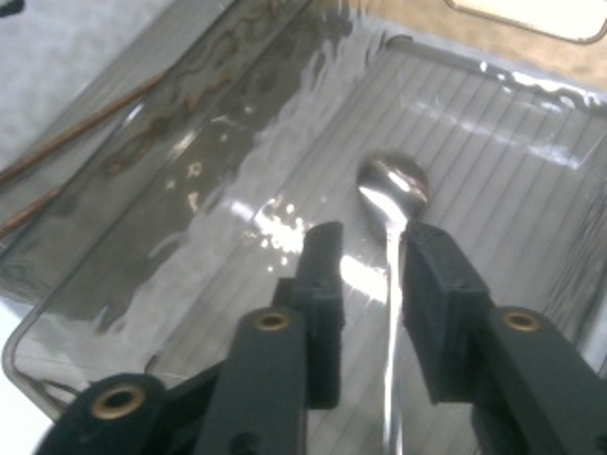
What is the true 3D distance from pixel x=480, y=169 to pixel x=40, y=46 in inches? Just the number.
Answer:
11.4
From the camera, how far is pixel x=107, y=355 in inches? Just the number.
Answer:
7.3
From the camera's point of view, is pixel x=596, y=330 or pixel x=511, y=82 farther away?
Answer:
pixel x=511, y=82
